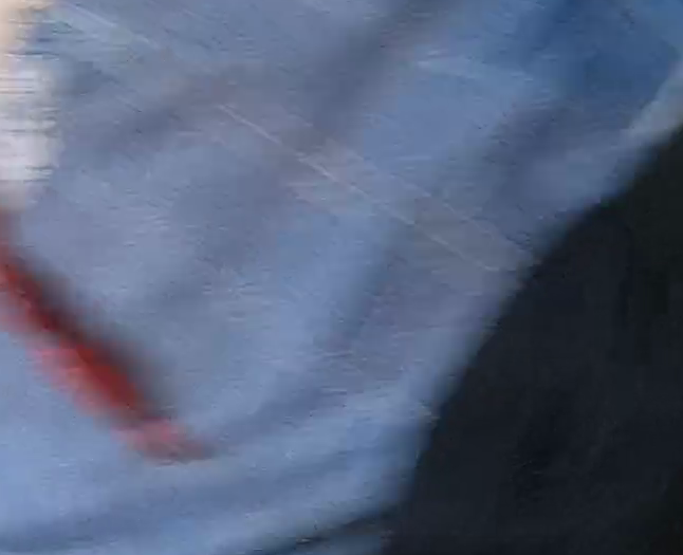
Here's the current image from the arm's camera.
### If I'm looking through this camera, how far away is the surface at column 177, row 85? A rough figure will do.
35 centimetres

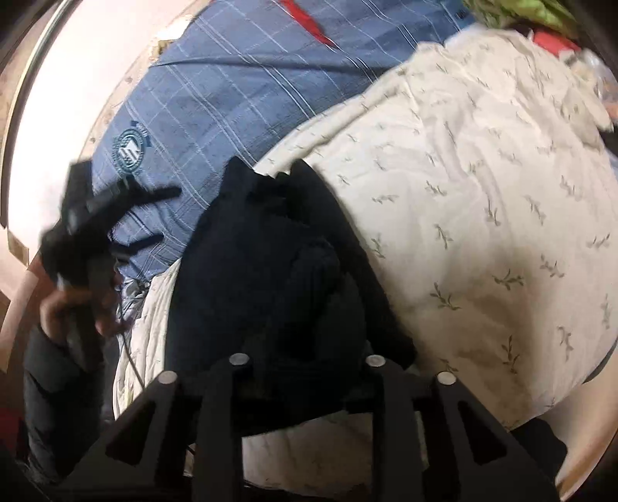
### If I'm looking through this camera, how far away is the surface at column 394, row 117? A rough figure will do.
27 centimetres

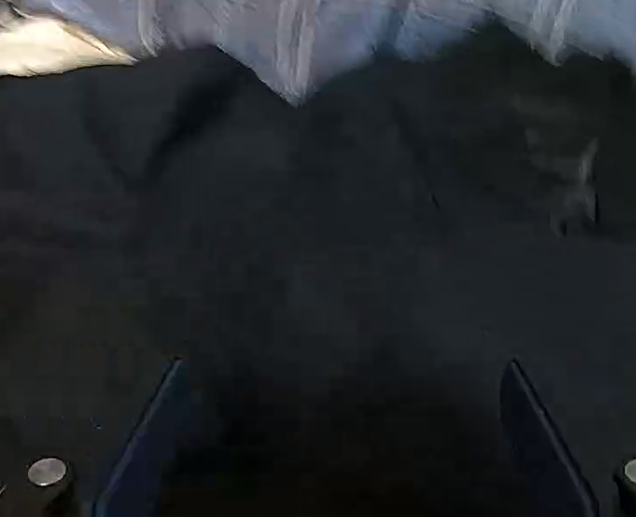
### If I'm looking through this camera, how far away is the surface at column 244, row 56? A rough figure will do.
27 centimetres

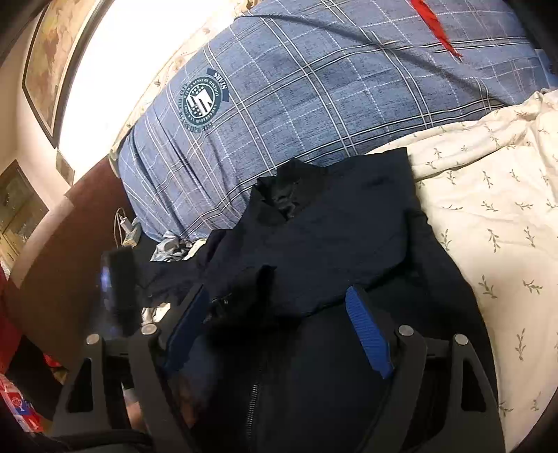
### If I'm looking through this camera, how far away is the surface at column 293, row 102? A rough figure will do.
35 centimetres

